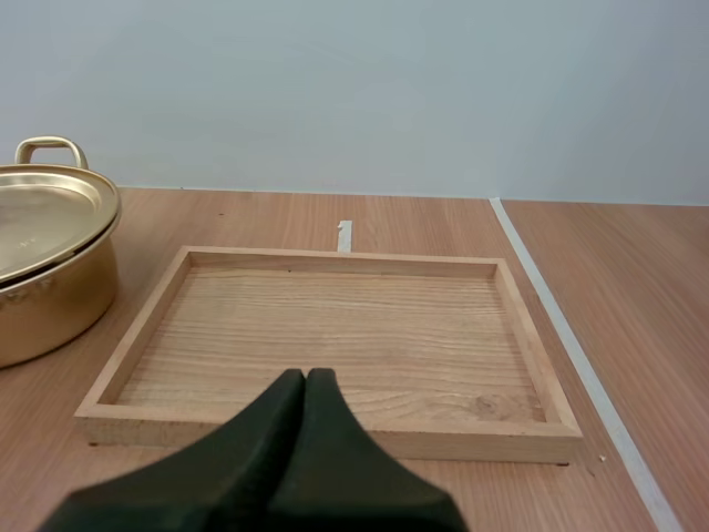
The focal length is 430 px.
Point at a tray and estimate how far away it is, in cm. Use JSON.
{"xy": [429, 340], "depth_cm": 28.8}
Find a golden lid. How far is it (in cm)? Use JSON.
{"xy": [55, 207], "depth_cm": 29.2}
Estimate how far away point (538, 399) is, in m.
0.247
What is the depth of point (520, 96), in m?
0.413
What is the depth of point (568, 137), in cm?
43.5
